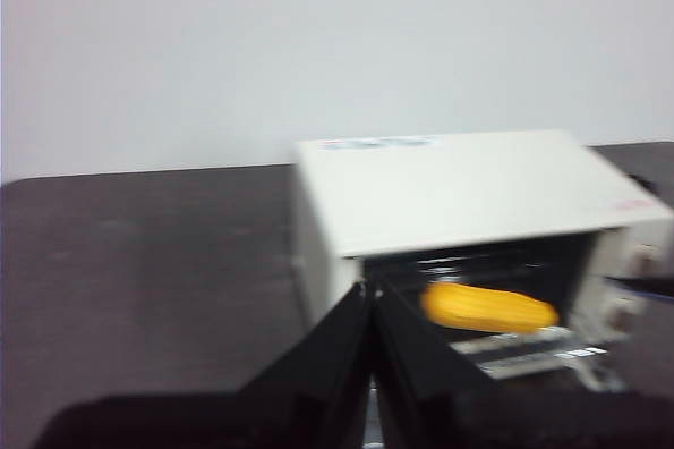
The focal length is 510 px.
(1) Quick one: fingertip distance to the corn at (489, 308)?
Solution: Approx. 0.417 metres.
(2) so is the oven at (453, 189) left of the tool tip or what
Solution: No.
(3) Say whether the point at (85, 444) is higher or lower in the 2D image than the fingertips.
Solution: Lower.
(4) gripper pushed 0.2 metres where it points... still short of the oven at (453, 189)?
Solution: Yes.
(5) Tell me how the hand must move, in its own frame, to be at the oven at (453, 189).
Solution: 0.082 metres right, 0.109 metres down, 0.377 metres forward.
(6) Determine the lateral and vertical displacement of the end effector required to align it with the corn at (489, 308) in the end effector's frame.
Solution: 0.117 metres right, 0.220 metres down.
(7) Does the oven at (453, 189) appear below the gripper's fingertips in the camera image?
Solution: No.
